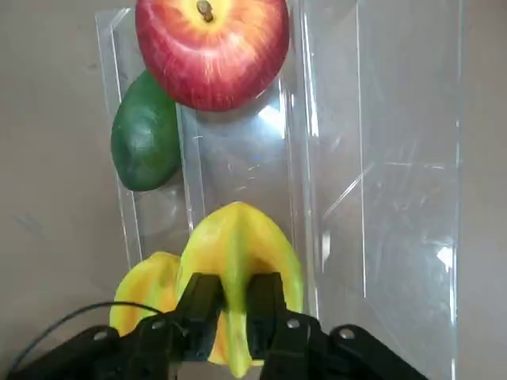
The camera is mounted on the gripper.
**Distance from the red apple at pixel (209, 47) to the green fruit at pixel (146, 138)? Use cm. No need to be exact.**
roughly 11 centimeters

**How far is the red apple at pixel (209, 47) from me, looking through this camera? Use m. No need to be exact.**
roughly 0.14 meters

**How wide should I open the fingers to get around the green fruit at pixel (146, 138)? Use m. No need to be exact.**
roughly 0.05 meters

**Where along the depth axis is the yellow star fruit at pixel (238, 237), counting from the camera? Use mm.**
roughly 152 millimeters

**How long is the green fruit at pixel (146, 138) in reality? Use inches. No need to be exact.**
roughly 3 inches

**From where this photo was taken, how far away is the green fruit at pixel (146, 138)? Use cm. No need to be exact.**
roughly 22 centimeters

